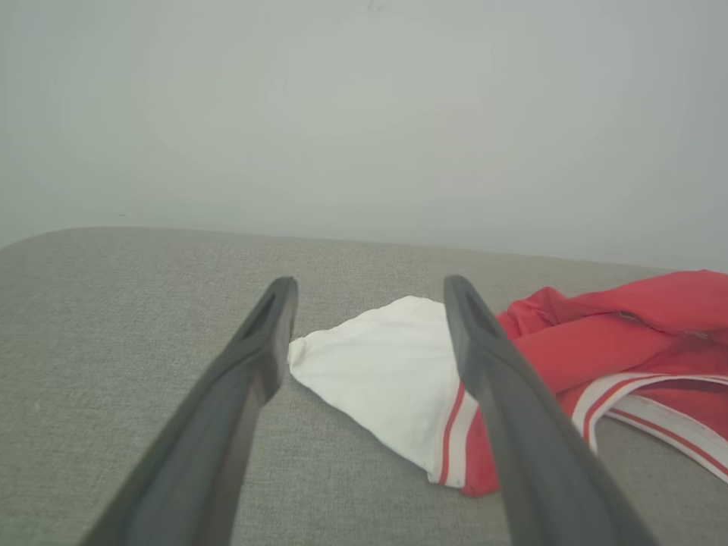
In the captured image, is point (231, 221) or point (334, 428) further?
point (231, 221)

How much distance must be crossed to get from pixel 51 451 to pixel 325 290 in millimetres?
211

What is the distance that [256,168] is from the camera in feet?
1.88

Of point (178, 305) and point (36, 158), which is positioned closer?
point (178, 305)

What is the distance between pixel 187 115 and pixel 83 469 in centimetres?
48.3

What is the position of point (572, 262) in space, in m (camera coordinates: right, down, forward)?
(0.262, -0.013, 0.455)

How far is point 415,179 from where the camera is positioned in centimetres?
57.7

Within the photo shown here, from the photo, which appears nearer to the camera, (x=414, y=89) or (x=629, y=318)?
(x=629, y=318)

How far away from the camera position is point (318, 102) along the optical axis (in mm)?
522

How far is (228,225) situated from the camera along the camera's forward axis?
0.62 meters

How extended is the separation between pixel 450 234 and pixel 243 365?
58.3cm

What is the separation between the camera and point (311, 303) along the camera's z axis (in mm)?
325

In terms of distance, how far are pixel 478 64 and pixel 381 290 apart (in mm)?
364

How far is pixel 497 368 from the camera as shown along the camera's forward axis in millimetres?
73

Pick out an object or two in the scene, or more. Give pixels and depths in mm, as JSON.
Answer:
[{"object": "garment", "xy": [378, 372], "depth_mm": 239}]

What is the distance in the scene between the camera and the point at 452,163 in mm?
564

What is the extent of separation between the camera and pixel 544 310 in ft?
0.98

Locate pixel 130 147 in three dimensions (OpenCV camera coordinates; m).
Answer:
(-0.346, -0.187, 0.557)
